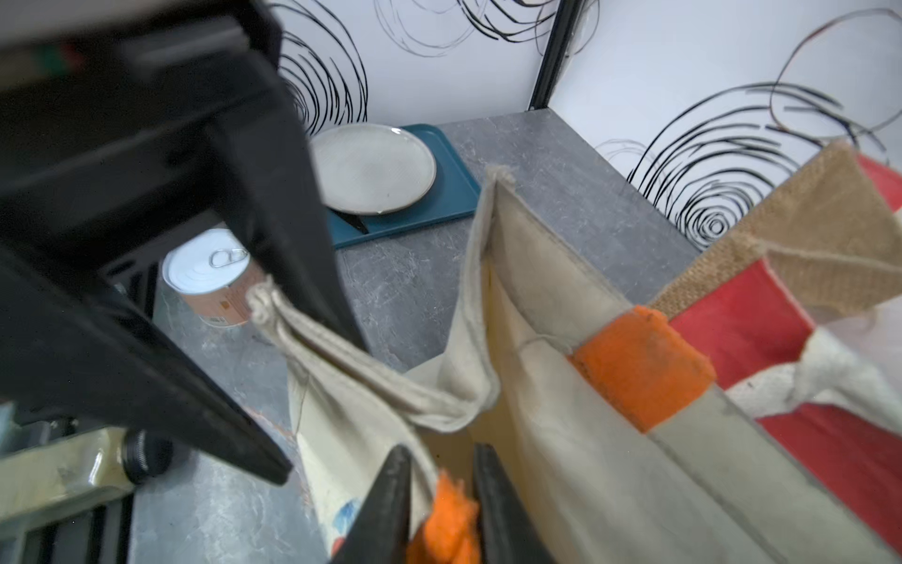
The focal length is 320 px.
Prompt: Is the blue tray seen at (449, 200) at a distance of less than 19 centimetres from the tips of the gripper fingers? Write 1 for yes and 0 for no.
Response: 0

